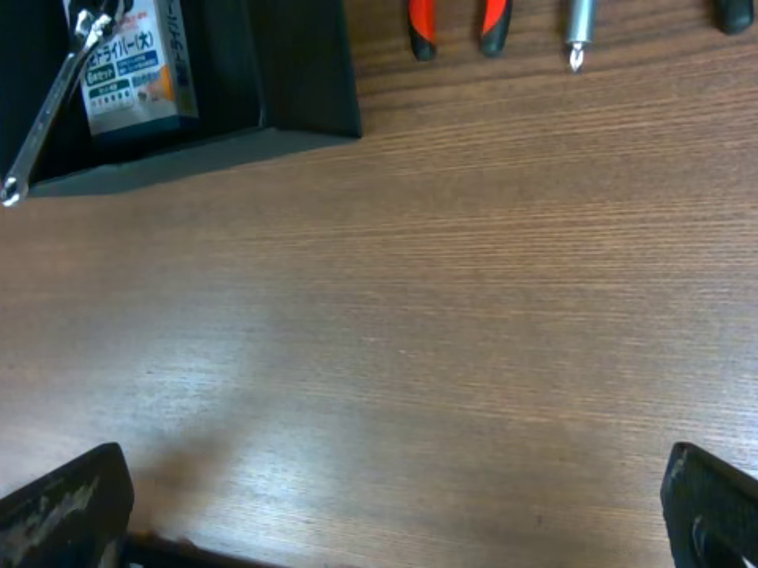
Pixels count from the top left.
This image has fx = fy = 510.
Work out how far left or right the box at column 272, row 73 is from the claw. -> Best guess: 2 inches to the left.
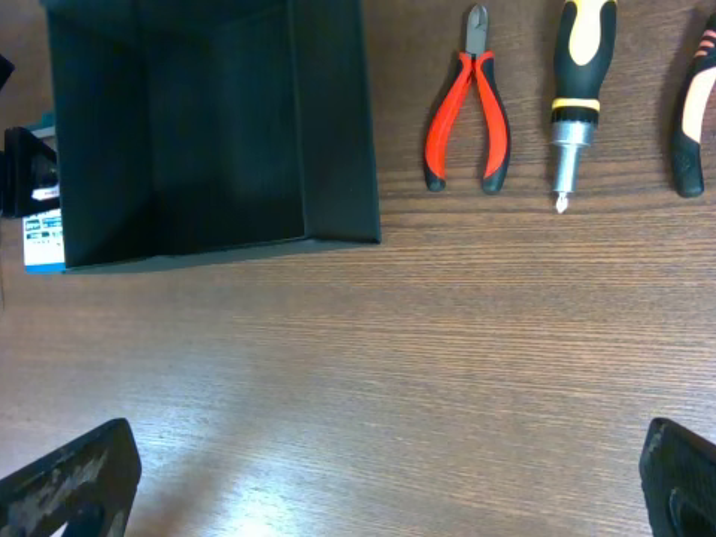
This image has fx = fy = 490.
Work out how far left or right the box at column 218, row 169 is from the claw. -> Best guess: 5 inches to the left.
